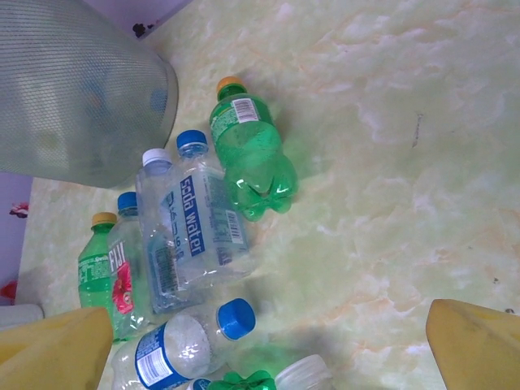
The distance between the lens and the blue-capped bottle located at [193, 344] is 26 centimeters.
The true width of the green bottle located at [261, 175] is 6 centimeters.
